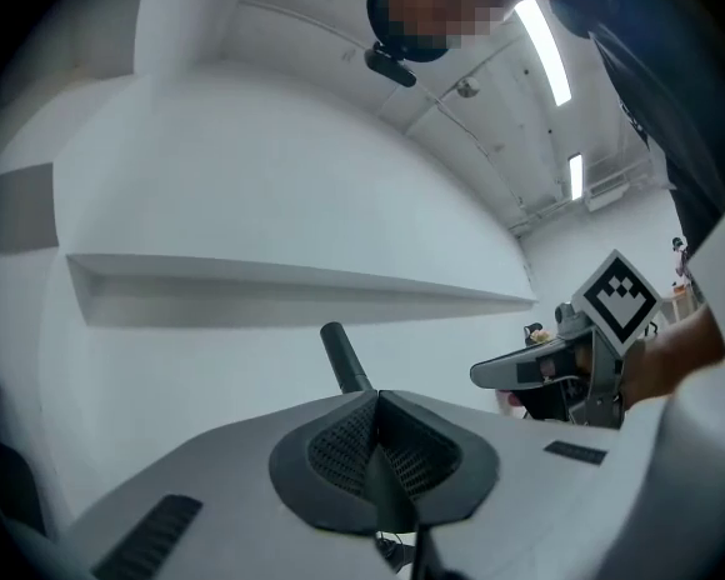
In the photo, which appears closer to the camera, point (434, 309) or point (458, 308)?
point (434, 309)

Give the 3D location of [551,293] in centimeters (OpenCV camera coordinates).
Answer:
(411.5, 2.3, 299.3)

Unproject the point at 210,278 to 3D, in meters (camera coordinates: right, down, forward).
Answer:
(-0.477, -0.041, 0.510)

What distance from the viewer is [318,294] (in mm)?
719

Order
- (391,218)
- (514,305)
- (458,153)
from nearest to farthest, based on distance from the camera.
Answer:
(391,218) < (458,153) < (514,305)

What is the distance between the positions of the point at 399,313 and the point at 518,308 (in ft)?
8.12

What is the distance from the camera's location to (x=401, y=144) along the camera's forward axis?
1.41 metres

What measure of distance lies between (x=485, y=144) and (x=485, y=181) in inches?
20.79

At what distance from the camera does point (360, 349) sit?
0.73 m

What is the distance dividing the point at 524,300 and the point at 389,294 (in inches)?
104.95

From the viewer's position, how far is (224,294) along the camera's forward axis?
537 millimetres

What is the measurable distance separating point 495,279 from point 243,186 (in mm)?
1904

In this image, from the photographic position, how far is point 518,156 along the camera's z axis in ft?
5.93

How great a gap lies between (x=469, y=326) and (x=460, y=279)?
42.3cm

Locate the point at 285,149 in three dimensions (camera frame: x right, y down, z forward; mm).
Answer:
(-329, -591, 669)

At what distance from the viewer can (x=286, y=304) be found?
63.9cm

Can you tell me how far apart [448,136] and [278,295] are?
7.157 ft

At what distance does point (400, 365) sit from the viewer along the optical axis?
802 millimetres

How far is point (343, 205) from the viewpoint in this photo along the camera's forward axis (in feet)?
2.40

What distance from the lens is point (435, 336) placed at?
1.00m

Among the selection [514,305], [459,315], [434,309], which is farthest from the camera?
[514,305]

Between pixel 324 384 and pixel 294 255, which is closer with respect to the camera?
pixel 294 255

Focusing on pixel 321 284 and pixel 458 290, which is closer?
pixel 321 284
